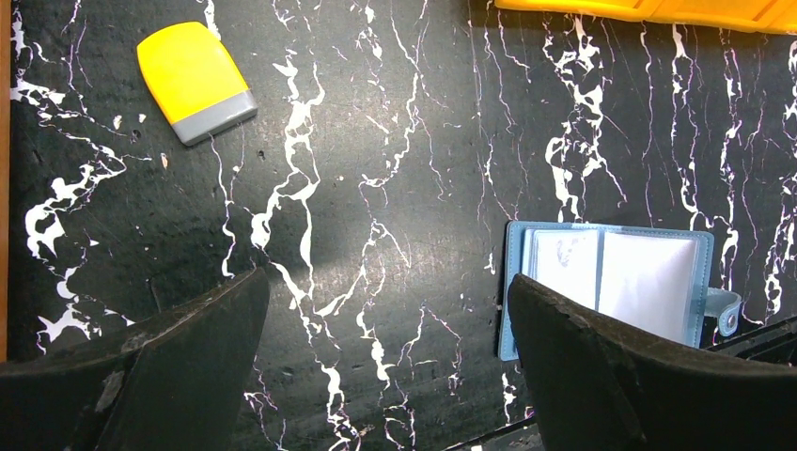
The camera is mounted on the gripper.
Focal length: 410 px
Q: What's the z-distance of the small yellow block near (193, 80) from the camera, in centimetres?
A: approximately 20.1 centimetres
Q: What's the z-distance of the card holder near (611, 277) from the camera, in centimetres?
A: approximately 31.6 centimetres
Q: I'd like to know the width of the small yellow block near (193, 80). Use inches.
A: approximately 1.7 inches
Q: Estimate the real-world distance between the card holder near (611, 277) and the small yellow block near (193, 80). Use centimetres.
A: approximately 31.5 centimetres
